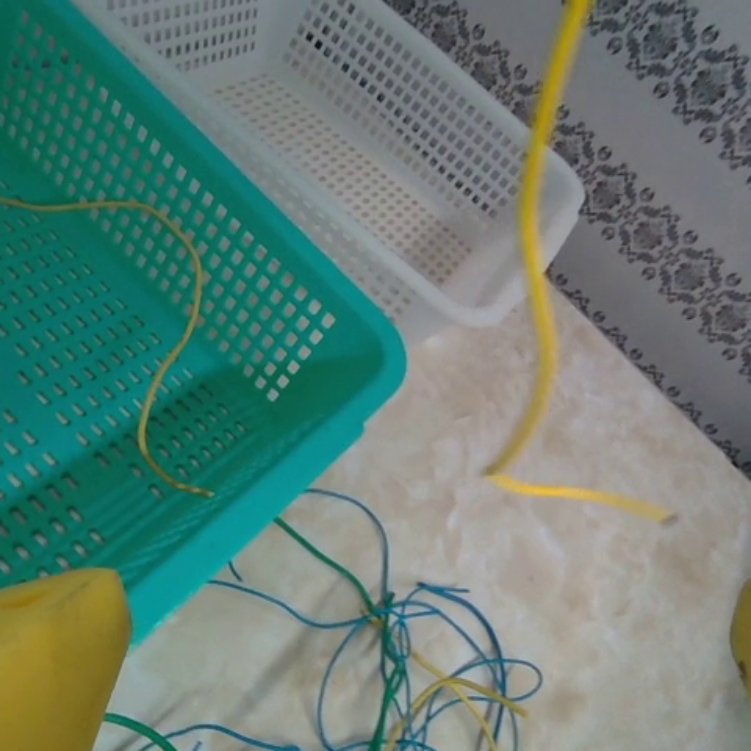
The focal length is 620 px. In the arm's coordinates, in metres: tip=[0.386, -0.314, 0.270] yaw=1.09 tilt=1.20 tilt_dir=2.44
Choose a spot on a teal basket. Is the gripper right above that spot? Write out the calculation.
Teal basket: pixel (66, 305)
Going straight down, the gripper lands: below the picture
Gap right in the picture ≈ -0.111 m
Gap up in the picture ≈ 0.223 m
Picture right, in the arm's axes = (cos(yaw), sin(yaw)) = (cos(1.09), sin(1.09)) = (0.462, 0.887)
Picture up, in the arm's axes = (-sin(yaw), cos(yaw)) = (-0.887, 0.462)
Move = gap right * picture right + gap up * picture up = -0.111 * (0.462, 0.887) + 0.223 * (-0.887, 0.462) = (-0.249, 0.005) m
Goal = tip + move = (0.386, -0.314) + (-0.249, 0.005) = (0.137, -0.309) m
Distance to move = sqrt((-0.249)^2 + 0.005^2) = 0.249 m
Lined up (within 0.02 m)? 0.249 >= 0.02, so no
